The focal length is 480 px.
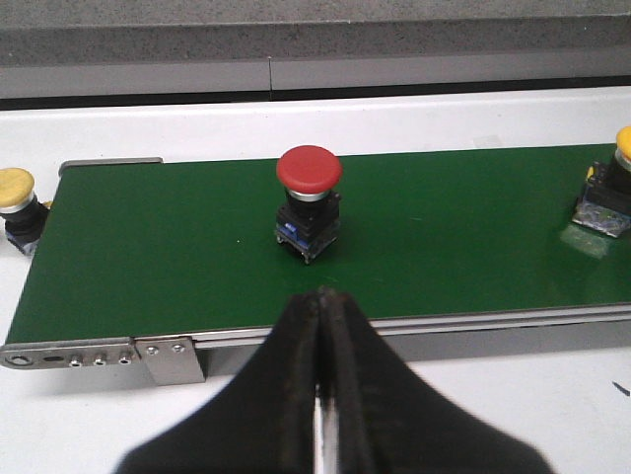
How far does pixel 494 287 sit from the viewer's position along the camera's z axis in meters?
0.317

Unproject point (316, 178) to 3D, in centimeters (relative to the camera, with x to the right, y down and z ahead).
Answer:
(0.0, -2.1, 27.7)

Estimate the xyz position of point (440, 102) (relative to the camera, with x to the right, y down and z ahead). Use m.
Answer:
(0.140, -0.127, 0.547)

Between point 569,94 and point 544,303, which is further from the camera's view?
point 569,94

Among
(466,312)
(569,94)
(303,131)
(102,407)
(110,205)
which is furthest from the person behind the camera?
(569,94)

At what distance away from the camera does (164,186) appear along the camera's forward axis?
1.213 feet

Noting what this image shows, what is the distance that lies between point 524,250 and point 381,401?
0.299 m

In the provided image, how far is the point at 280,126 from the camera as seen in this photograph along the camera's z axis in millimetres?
514

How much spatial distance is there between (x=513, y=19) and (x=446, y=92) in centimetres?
10.7

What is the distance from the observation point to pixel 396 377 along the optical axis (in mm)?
78

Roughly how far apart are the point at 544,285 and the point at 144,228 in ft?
0.902

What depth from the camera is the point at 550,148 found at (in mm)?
408

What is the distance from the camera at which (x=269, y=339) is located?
9.1 centimetres

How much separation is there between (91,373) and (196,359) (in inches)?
3.51

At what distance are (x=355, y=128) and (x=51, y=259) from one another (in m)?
0.314

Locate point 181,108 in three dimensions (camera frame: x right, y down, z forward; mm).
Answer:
(-147, -117, 529)

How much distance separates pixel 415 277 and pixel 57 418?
0.836 ft

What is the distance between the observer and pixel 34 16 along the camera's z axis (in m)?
0.458

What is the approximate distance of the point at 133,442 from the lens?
315mm

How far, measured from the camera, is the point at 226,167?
1.259 feet

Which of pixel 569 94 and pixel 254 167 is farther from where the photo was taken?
pixel 569 94

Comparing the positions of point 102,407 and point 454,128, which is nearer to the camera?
point 102,407

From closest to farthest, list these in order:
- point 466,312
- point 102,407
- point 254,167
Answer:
point 466,312, point 102,407, point 254,167
